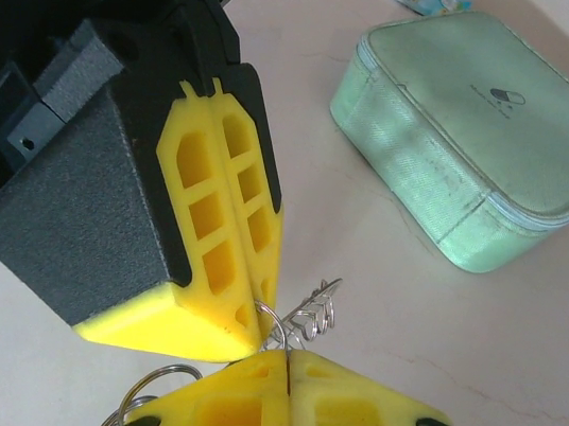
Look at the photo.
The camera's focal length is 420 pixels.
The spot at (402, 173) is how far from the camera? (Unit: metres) 0.398
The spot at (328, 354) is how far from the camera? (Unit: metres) 0.314
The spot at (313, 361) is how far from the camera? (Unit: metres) 0.084
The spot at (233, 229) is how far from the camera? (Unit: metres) 0.095
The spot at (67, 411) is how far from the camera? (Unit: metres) 0.251
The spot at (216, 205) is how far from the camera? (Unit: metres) 0.092
